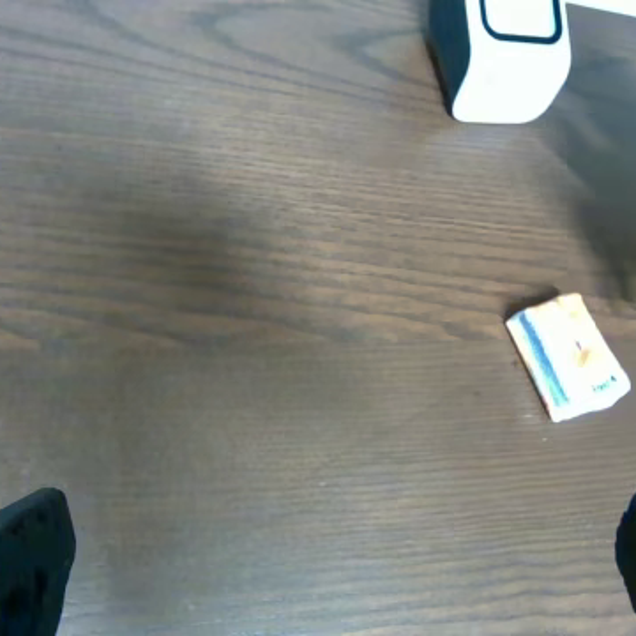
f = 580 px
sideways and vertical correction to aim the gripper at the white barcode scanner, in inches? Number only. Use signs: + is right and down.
(4.2, -2.9)

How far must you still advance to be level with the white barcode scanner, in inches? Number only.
14.9

